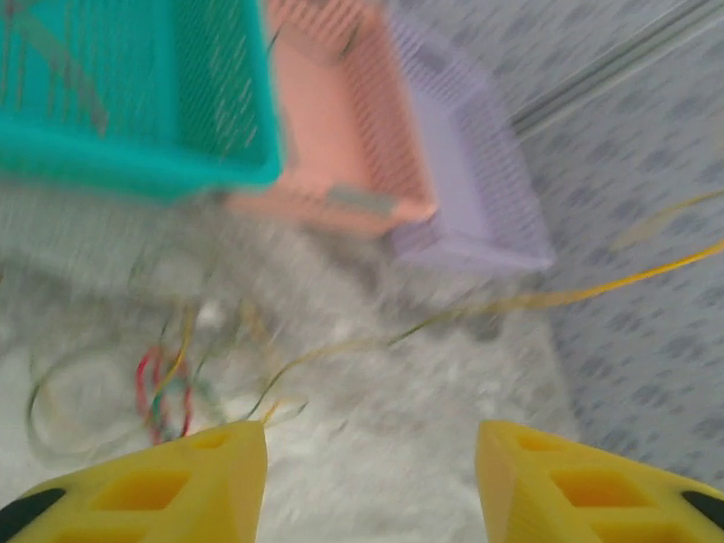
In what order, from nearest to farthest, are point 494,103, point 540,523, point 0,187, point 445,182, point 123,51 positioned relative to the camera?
point 540,523, point 0,187, point 123,51, point 445,182, point 494,103

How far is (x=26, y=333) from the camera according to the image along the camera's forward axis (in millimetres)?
271

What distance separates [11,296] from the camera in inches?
10.72

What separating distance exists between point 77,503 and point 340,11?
59.7 centimetres

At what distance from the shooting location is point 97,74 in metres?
0.358

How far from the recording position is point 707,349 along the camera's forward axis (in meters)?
0.646

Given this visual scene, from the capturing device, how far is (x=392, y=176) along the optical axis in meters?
0.518

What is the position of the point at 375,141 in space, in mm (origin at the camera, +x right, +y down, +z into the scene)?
(16, -153, 541)

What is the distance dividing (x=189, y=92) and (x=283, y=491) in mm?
330

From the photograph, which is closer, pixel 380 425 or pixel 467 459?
pixel 380 425

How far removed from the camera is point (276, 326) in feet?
1.287

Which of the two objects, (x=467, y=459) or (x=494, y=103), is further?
(x=494, y=103)

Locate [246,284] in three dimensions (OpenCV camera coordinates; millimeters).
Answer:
(-97, 11, 388)

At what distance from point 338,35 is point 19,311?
476 mm

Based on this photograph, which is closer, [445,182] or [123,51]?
[123,51]

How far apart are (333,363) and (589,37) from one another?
0.682m

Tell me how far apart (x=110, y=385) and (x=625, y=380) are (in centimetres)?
72.5

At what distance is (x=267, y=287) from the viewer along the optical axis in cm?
40.1

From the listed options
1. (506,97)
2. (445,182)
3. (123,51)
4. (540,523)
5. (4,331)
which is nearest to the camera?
(540,523)

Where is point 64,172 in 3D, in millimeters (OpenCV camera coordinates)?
(-182, -61, 279)

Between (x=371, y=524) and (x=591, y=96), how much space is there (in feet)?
2.592

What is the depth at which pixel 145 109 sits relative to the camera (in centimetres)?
37.5

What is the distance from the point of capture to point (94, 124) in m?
0.340
